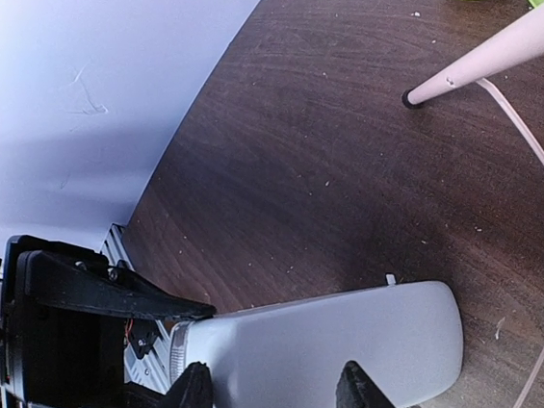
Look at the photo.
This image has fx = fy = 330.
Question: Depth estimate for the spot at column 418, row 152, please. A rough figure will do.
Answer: Approx. 28cm.

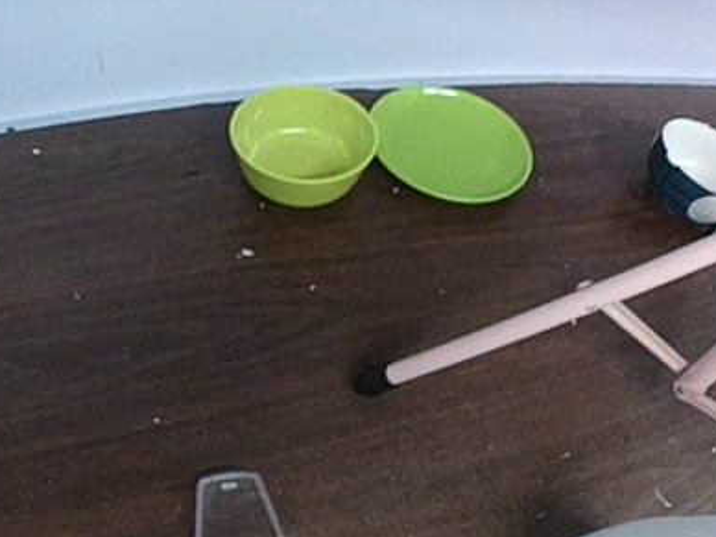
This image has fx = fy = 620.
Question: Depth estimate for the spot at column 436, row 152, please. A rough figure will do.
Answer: Approx. 54cm.

